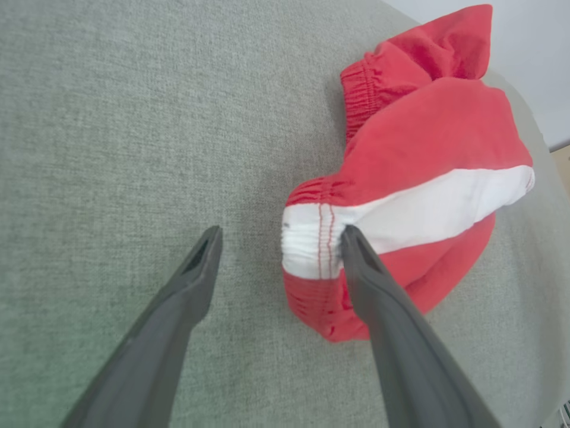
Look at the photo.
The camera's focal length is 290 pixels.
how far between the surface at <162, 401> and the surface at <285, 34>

21.2 cm

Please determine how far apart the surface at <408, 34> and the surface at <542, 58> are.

69.8 cm

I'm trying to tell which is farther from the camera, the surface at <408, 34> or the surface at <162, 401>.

the surface at <408, 34>

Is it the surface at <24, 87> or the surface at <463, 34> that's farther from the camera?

the surface at <463, 34>

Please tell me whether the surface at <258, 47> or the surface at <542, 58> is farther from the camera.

the surface at <542, 58>

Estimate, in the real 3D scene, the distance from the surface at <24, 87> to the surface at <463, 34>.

28.2 cm

